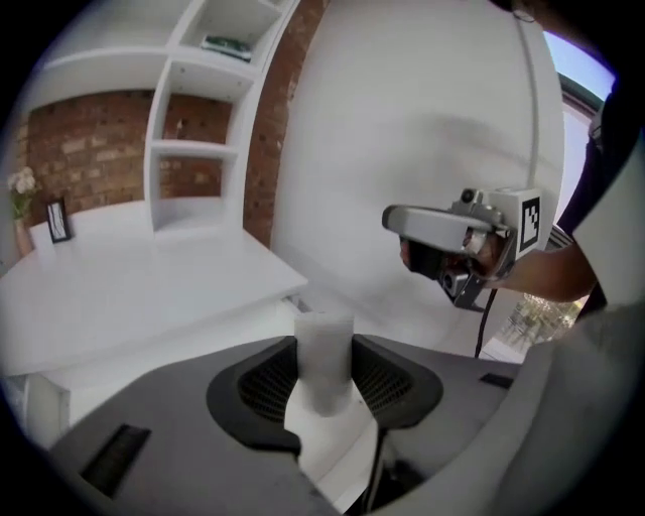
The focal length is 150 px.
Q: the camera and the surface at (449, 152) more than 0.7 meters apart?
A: No.
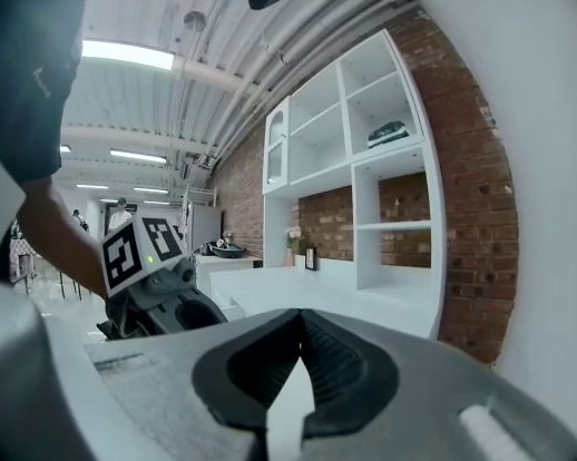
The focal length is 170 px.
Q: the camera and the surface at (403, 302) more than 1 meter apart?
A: No.
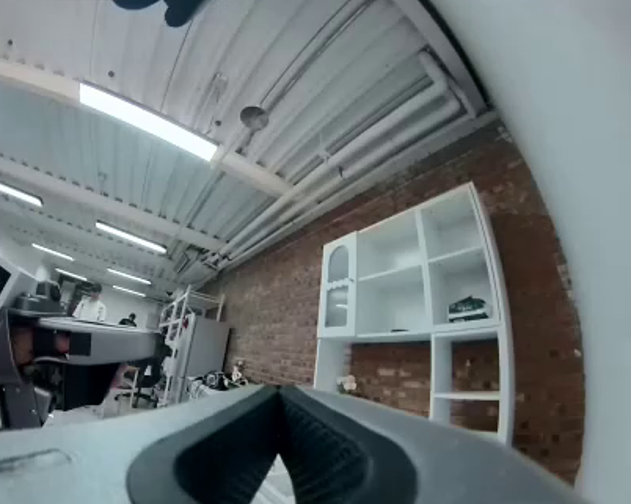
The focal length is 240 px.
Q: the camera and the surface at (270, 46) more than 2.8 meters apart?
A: No.
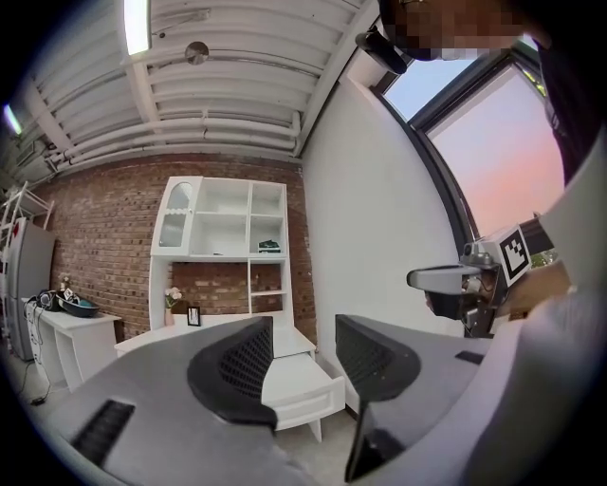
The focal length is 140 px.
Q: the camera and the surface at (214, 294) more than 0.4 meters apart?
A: Yes.
